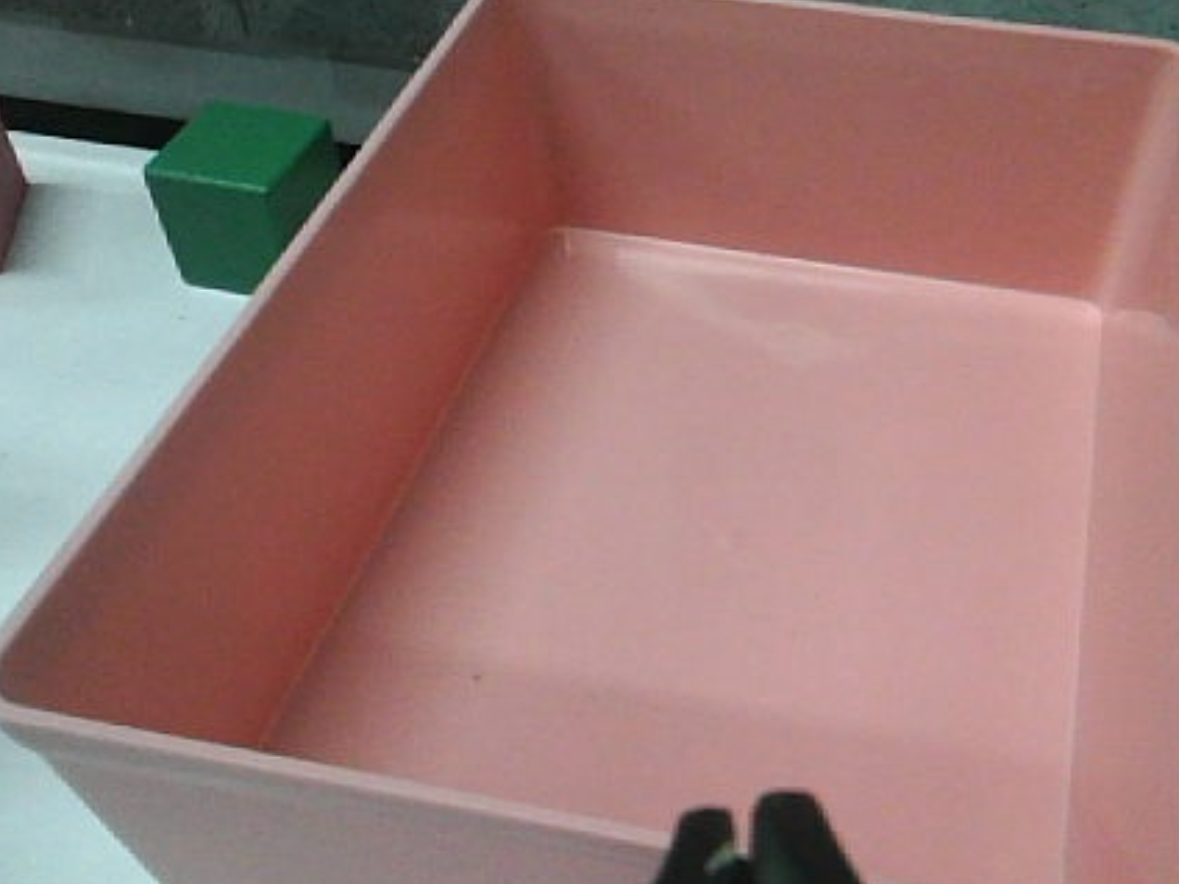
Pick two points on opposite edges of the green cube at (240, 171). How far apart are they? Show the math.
Physical span ≈ 6.7 cm
Endpoints: (176, 259), (285, 111)
Span in the image = √((285 − 176)² + (259 − 111)²) = 184 px
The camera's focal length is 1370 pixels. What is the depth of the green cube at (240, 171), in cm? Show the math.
Depth = focal length × physical span ÷ span in the image = 1370 × 6.7 ÷ 184 = 49.9 cm
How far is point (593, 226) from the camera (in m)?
0.535
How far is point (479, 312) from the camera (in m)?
0.483
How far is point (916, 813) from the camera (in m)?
0.365
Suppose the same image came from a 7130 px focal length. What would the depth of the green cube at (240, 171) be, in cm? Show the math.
Depth = focal length × physical span ÷ span in the image = 7130 × 6.7 ÷ 184 = 259.6 cm
